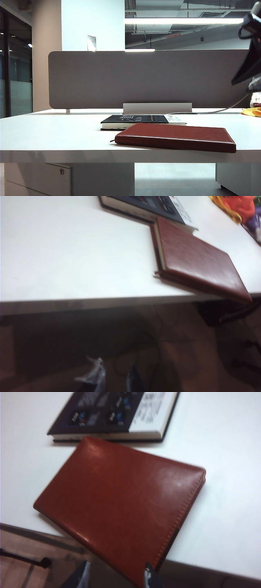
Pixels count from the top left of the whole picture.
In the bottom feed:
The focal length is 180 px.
### Along the approach vector, what's the offset from the TCP to the red book at (122,515)?
1: 7.9 in 2: 14.2 in 3: 25.6 in 4: 4.4 in
4: 4.4 in

